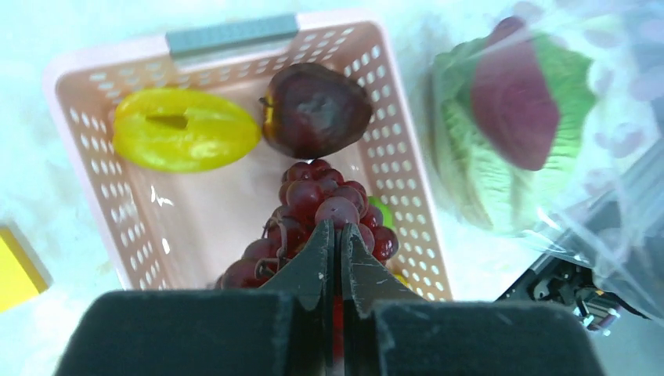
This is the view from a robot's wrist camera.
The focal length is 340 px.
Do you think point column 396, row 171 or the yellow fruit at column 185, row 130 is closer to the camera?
The yellow fruit at column 185, row 130.
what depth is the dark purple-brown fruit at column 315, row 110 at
It's roughly 23.3 centimetres from the lens.
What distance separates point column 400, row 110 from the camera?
About 24.9 centimetres from the camera.
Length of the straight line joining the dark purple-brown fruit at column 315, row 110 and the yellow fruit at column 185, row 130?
About 8.7 centimetres, straight-line.
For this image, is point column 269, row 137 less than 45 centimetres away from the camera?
Yes
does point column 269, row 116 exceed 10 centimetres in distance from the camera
Yes
